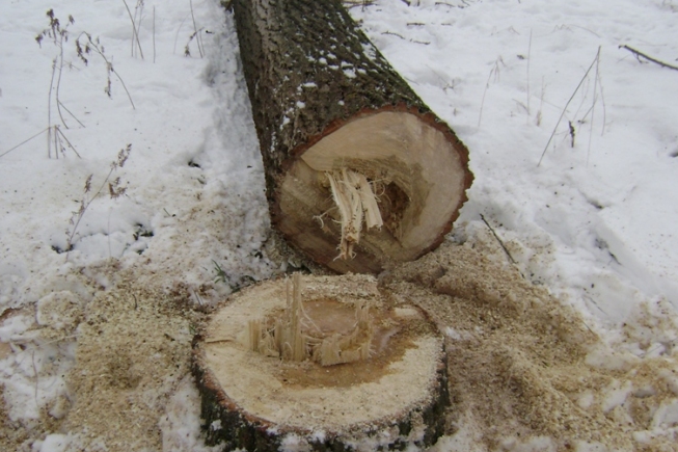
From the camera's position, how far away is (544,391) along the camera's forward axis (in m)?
1.86

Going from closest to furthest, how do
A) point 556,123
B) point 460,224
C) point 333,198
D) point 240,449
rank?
point 240,449 < point 333,198 < point 460,224 < point 556,123

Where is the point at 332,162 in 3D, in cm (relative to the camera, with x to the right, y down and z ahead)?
(-2, -24, 223)

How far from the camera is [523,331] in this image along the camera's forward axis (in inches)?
84.9

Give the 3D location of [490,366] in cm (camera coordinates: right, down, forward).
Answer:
(53, 49, 201)

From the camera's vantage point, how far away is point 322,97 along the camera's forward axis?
7.56 feet

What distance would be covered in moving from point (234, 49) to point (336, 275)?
214 cm

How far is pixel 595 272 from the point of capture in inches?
91.4

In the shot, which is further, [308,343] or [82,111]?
[82,111]

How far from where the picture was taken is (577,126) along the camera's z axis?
10.2 feet

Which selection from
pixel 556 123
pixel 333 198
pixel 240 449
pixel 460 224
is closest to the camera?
pixel 240 449

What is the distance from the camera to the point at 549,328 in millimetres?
2167

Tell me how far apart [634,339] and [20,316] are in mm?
2214

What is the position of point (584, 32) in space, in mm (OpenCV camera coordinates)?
(1751, -1380, 4073)

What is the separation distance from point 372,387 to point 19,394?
115cm

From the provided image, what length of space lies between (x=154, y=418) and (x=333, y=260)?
0.93m

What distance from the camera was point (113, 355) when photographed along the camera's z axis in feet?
6.48

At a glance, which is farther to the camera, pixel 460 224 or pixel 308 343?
pixel 460 224

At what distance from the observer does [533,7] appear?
4.56 metres

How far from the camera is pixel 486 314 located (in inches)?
88.4

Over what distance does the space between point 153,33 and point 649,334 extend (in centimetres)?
329

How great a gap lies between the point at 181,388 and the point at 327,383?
0.50m

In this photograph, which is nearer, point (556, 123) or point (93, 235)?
point (93, 235)
